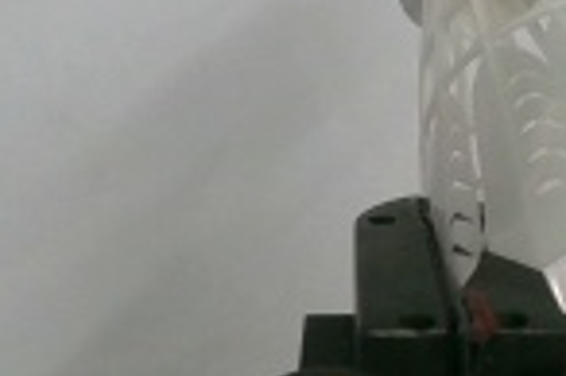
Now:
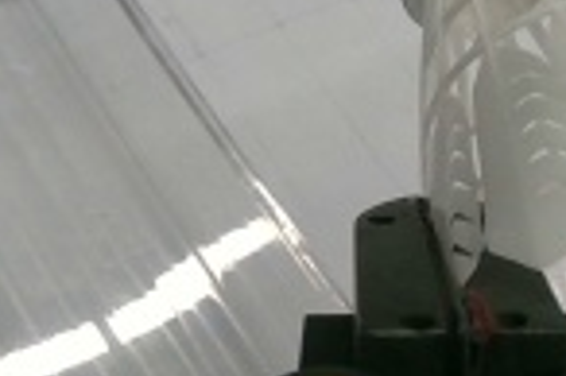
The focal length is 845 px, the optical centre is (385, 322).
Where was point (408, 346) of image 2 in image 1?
on the gripper
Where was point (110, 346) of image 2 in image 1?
out of view
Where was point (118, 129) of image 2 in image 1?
out of view
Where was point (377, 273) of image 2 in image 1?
on the gripper
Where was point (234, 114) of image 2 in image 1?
out of view
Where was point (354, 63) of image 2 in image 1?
out of view
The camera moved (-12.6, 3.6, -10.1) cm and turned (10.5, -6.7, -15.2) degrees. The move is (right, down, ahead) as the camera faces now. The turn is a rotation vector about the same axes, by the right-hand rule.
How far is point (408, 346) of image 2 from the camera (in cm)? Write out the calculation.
In image 1: it moves with the camera, so can't triangulate
Estimated depth ≈ 8.9 cm
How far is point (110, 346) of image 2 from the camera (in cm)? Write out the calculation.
In image 1: out of view, so can't triangulate
Estimated depth ≈ 23.3 cm
